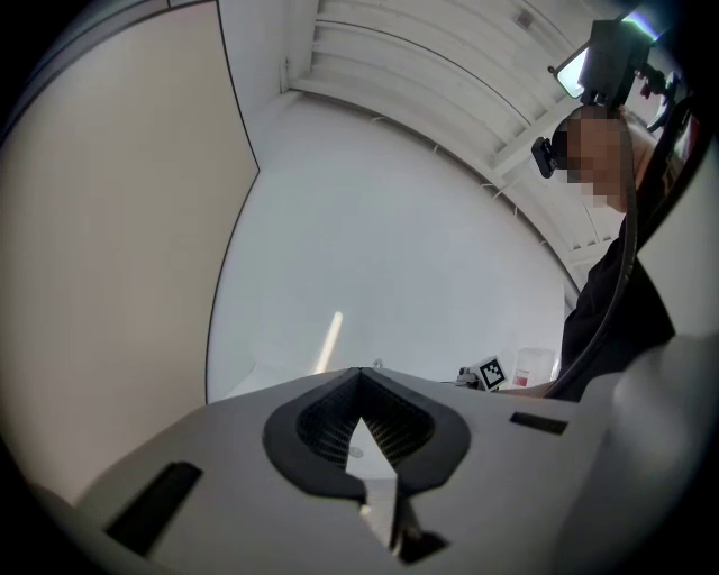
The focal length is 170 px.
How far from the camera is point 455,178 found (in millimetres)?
1208

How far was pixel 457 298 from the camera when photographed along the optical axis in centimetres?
101.1

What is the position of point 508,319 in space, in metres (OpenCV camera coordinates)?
(1.239, 0.267, 1.128)

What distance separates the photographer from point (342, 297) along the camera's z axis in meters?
0.836

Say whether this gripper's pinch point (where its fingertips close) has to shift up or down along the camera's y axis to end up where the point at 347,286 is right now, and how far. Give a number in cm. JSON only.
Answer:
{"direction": "up", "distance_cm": 5.6}

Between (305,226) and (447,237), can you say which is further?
(447,237)

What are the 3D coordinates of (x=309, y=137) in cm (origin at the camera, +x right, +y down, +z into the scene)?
(-34.7, -105.2, 93.2)

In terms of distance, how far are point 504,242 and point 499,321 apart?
75.1cm

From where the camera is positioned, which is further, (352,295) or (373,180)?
(373,180)

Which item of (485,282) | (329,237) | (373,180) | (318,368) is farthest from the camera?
(485,282)

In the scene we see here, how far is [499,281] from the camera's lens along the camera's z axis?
1.151m

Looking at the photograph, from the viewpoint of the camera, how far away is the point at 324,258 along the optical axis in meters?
0.841

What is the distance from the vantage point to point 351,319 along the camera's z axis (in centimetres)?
83.0

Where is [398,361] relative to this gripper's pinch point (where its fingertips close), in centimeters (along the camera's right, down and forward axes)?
(20.3, 34.4, 74.8)

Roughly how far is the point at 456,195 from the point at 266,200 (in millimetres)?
1372

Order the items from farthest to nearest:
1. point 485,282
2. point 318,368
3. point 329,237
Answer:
point 485,282
point 329,237
point 318,368

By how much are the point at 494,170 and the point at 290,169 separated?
1.657 m

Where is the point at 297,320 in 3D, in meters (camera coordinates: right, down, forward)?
(-0.293, 0.158, 0.767)

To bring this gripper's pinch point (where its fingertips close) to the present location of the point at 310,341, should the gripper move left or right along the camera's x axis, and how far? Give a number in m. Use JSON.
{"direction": "left", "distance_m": 0.238}

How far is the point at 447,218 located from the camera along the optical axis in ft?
3.588

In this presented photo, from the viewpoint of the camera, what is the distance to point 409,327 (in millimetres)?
900

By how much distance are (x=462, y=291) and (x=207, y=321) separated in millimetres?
1453

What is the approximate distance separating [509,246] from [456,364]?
122.6 cm

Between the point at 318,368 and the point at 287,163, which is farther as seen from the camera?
the point at 287,163

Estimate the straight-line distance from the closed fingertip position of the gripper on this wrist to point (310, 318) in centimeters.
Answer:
72.1

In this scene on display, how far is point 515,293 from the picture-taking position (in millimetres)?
1193

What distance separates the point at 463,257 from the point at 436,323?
524mm
